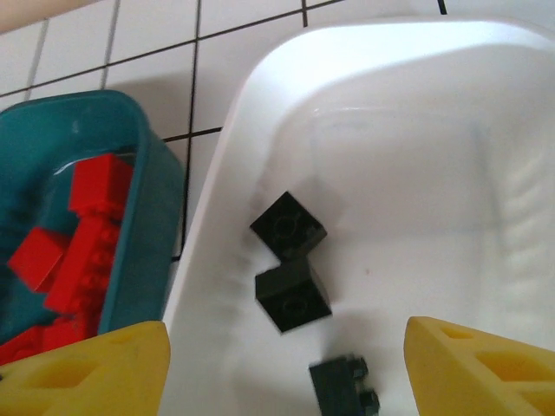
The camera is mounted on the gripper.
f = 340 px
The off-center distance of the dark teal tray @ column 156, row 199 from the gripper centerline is 7.7 centimeters left.
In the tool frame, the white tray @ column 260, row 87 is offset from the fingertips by 1.2 centimeters left, 4.9 centimeters up and 13.9 centimeters forward.
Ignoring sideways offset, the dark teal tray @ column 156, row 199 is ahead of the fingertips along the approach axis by 12.3 centimeters.
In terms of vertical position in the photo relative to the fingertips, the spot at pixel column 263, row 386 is further down.
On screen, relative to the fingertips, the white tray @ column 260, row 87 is higher.
